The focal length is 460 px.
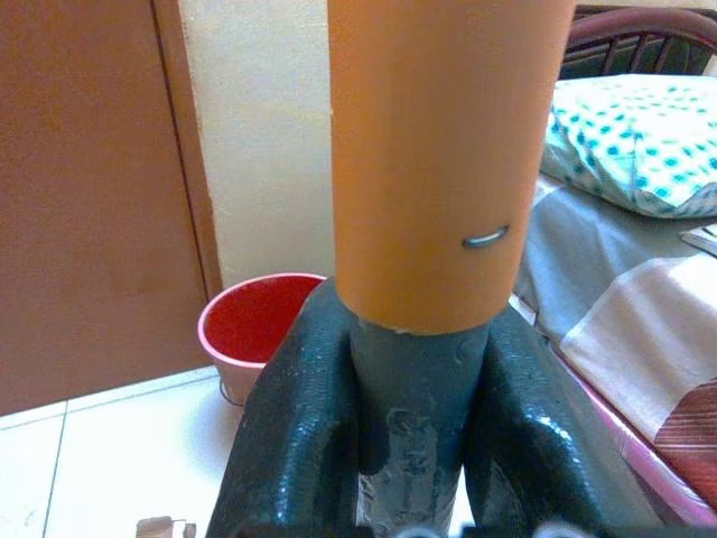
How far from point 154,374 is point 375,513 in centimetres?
112.5

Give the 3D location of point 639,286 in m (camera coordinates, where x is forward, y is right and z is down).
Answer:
(0.597, 0.367, 0.027)

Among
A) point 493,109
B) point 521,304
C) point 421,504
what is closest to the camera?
point 493,109

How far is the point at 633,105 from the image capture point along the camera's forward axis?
2.202ft

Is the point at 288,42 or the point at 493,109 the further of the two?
the point at 288,42

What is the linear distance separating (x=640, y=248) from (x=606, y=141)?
15.7 centimetres

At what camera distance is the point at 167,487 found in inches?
33.76

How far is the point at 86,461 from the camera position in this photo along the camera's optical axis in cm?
89.4

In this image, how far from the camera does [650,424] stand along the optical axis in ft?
1.945

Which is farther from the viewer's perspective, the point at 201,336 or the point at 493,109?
the point at 201,336

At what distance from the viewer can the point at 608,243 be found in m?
0.631

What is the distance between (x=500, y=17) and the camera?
49 millimetres

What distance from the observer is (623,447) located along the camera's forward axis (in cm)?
61.8

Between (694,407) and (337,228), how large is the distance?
2.144 ft

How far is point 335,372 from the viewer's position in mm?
64

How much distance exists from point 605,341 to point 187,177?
2.519ft

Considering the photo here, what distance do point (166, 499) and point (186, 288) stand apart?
1.351 ft

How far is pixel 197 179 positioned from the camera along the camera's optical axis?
34.28 inches

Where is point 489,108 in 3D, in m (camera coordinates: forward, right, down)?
(0.053, 0.015, -0.019)

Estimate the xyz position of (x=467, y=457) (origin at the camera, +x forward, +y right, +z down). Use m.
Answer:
(0.074, 0.017, 0.031)

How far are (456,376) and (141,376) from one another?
1.154 meters

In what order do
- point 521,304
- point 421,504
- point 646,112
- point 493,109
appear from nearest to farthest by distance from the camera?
point 493,109 < point 421,504 < point 646,112 < point 521,304

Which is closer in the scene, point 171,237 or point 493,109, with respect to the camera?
point 493,109
